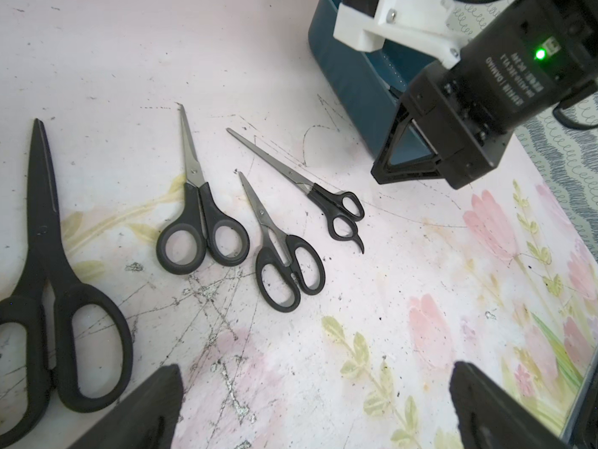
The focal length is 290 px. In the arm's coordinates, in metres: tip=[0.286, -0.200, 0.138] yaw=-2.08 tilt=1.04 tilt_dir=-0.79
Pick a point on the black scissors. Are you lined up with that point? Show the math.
Black scissors: at (19, 309)
Spot straight below the gripper: (239, 386)
Gap right in the image ≈ -0.122 m
Gap up in the image ≈ 0.032 m
Image right, in the arm's axes = (cos(yaw), sin(yaw)) = (cos(-2.08), sin(-2.08)) = (-0.487, -0.873)
Image up, in the arm's axes = (-sin(yaw), cos(yaw)) = (0.873, -0.487)
Move = gap right × image right + gap up × image up = -0.122 × (-0.487, -0.873) + 0.032 × (0.873, -0.487) = (0.087, 0.091) m
New position = tip + move = (0.286, -0.200) + (0.087, 0.091) = (0.373, -0.109) m
Length of the move = √(0.087² + 0.091²) = 0.126 m
Lined up (within 0.02 m)? 0.126 ≥ 0.02, so no
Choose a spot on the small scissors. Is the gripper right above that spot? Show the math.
Small scissors: at (186, 222)
Spot straight below the gripper: (239, 386)
Gap right in the image ≈ -0.054 m
Gap up in the image ≈ 0.096 m
Image right, in the arm's axes = (cos(yaw), sin(yaw)) = (cos(-2.08), sin(-2.08)) = (-0.487, -0.873)
Image up, in the arm's axes = (-sin(yaw), cos(yaw)) = (0.873, -0.487)
Move = gap right × image right + gap up × image up = -0.054 × (-0.487, -0.873) + 0.096 × (0.873, -0.487) = (0.110, 0.000) m
New position = tip + move = (0.286, -0.200) + (0.110, 0.000) = (0.396, -0.200) m
Length of the move = √(0.110² + 0.000²) = 0.110 m
Lined up (within 0.02 m)? 0.110 ≥ 0.02, so no
